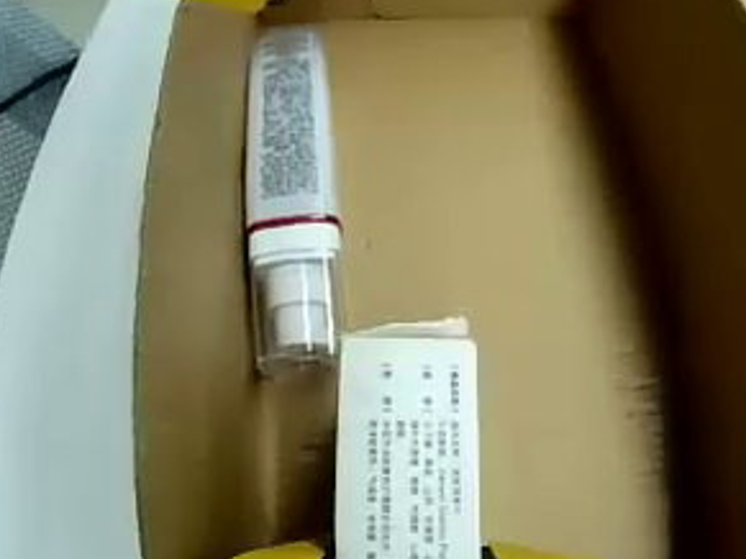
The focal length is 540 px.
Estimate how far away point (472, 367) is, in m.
0.11
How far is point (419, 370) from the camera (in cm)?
11.3
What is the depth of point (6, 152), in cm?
19.7
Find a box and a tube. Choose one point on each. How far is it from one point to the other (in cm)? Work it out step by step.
Box: at (629, 152), depth: about 19.8 cm
Tube: at (293, 229), depth: about 15.4 cm
Difference in the image plane: about 12.7 cm
Depth difference = 19.8 - 15.4 = 4.4 cm
Total distance = sqrt(difference in the image plane^2 + depth difference^2) = sqrt(12.7^2 + 4.4^2) = 13.4 cm
